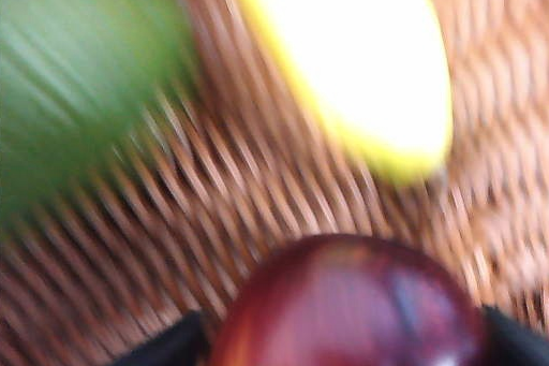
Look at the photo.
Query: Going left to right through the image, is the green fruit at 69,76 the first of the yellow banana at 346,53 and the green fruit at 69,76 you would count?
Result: Yes
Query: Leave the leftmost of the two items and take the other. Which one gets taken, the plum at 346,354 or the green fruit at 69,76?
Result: The plum
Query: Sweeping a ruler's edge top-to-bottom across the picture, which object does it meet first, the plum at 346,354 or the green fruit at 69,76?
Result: The green fruit
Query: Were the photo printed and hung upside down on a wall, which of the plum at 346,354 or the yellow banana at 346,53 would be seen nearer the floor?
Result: The yellow banana
